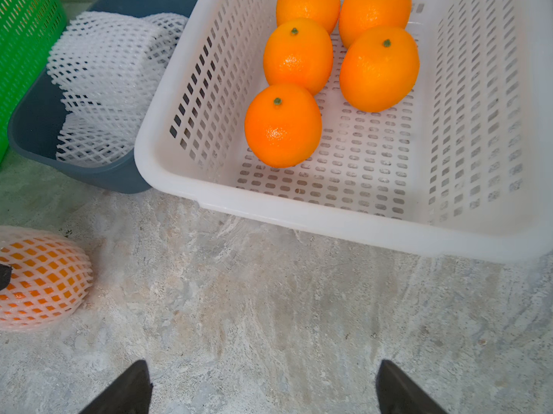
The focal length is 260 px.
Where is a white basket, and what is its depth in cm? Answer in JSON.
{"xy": [442, 175], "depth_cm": 22.9}
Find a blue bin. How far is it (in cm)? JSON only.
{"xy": [40, 113], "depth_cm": 28.9}
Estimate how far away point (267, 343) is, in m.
0.231
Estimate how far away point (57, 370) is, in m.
0.246
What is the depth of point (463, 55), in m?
0.245
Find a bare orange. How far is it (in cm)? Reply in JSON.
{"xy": [381, 66], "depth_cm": 24.4}
